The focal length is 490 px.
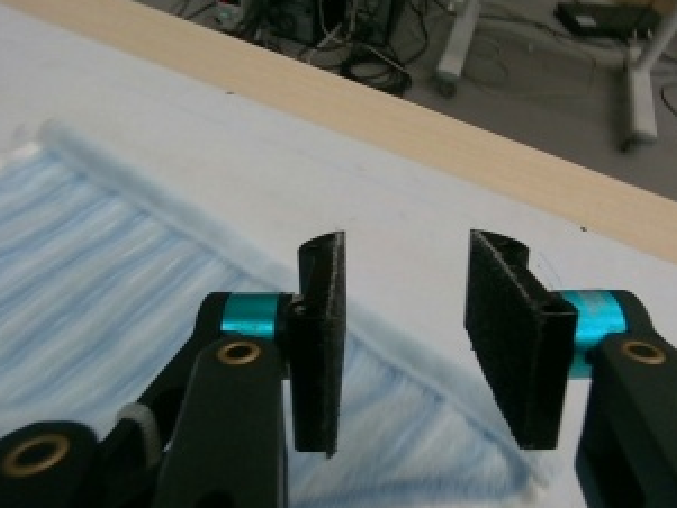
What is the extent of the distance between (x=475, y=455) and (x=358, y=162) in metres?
0.146

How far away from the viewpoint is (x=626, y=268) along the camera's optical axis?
0.738 feet

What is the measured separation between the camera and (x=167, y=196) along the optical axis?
218 mm

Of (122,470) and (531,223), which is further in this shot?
(531,223)

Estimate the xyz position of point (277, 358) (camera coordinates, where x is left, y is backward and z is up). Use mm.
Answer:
(9, -70, -15)

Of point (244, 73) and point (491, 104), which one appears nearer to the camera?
point (244, 73)

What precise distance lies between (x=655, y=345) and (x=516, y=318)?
0.067 ft

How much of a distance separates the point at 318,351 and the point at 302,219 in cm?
14.6

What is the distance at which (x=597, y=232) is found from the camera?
23.8cm

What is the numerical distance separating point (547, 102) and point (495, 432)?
1.442 m

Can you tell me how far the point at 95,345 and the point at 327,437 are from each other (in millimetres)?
122

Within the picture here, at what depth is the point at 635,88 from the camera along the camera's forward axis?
138.5cm

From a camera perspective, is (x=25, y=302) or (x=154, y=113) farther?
(x=154, y=113)

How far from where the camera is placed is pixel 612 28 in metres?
1.655

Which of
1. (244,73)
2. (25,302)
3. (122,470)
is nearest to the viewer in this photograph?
(122,470)

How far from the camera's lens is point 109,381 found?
165 millimetres

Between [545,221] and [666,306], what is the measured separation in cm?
6.6

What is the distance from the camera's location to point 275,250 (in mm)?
207

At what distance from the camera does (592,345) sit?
0.074 m

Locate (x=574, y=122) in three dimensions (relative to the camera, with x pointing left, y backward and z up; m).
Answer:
(-0.671, -1.358, 0.373)

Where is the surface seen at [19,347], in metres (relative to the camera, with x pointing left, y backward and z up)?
(0.109, -0.169, -0.032)

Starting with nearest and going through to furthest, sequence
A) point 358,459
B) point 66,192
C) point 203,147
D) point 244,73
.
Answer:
1. point 358,459
2. point 66,192
3. point 203,147
4. point 244,73

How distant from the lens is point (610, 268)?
0.224 metres
